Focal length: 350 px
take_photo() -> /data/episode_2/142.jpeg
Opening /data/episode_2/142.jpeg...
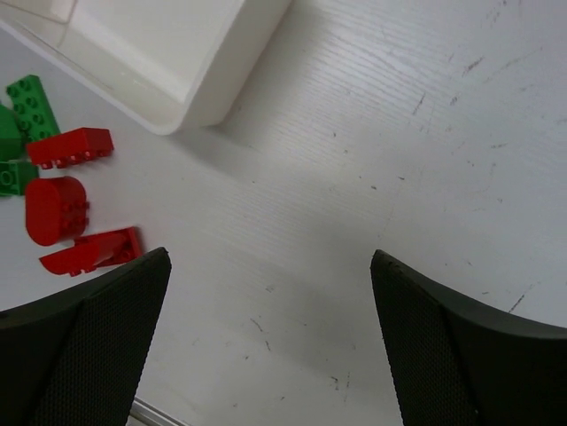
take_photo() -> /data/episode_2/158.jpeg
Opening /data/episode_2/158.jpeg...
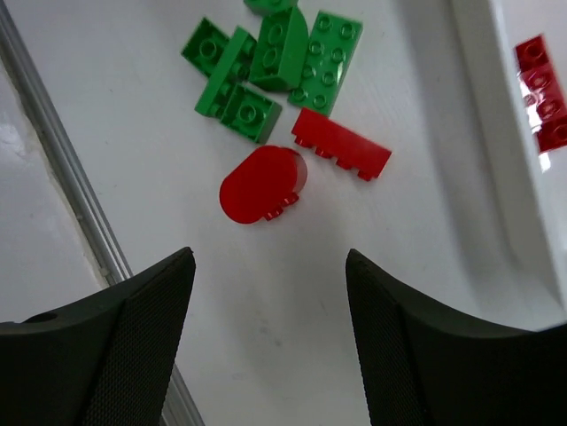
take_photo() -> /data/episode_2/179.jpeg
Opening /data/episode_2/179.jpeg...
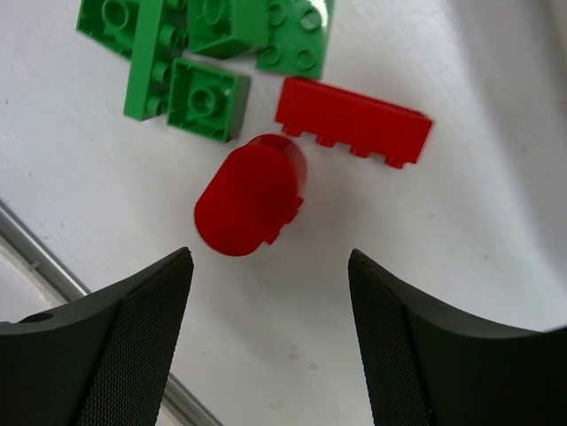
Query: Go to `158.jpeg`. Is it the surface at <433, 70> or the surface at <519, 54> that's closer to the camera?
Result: the surface at <519, 54>
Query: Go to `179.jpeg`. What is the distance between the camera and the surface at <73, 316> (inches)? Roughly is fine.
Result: 3 inches
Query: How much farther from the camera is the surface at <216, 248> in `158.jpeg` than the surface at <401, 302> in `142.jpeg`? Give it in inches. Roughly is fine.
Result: 7 inches
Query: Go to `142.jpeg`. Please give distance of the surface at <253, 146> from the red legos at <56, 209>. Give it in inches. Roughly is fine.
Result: 7 inches
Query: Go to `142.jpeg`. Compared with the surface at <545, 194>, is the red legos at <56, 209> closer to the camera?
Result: no
